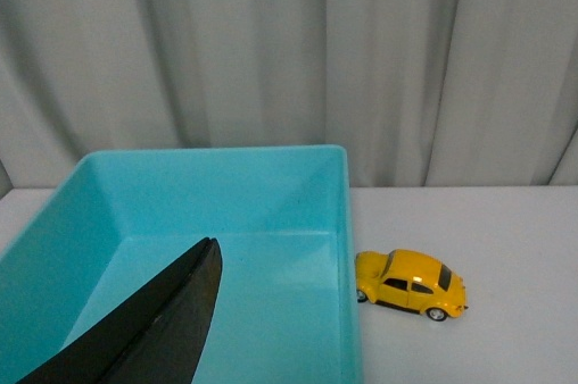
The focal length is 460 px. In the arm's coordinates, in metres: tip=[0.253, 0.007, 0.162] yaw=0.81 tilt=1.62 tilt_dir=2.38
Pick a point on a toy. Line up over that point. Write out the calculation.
Toy: pixel (407, 281)
Spot straight below the gripper: below the picture
Gap right in the picture ≈ 0.040 m
Gap up in the picture ≈ 0.203 m
Picture right, in the arm's axes = (cos(yaw), sin(yaw)) = (cos(0.81), sin(0.81)) = (0.689, 0.724)
Picture up, in the arm's axes = (-sin(yaw), cos(yaw)) = (-0.724, 0.689)
Move = gap right × picture right + gap up × picture up = 0.040 × (0.689, 0.724) + 0.203 × (-0.724, 0.689) = (-0.119, 0.169) m
Goal = tip + move = (0.253, 0.007) + (-0.119, 0.169) = (0.134, 0.176) m
Length of the move = √((-0.119)² + 0.169²) = 0.207 m
Lined up before moving (within 0.02 m)? 0.207 ≥ 0.02, so no
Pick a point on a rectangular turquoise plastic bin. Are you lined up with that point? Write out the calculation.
Rectangular turquoise plastic bin: pixel (281, 352)
Spot straight below the gripper: below the picture
Gap right in the picture ≈ -0.062 m
Gap up in the picture ≈ 0.161 m
Picture right, in the arm's axes = (cos(yaw), sin(yaw)) = (cos(0.81), sin(0.81)) = (0.689, 0.724)
Picture up, in the arm's axes = (-sin(yaw), cos(yaw)) = (-0.724, 0.689)
Move = gap right × picture right + gap up × picture up = -0.062 × (0.689, 0.724) + 0.161 × (-0.724, 0.689) = (-0.159, 0.066) m
Goal = tip + move = (0.253, 0.007) + (-0.159, 0.066) = (0.094, 0.073) m
Length of the move = √((-0.159)² + 0.066²) = 0.172 m
Lined up (within 0.02 m)? 0.172 ≥ 0.02, so no
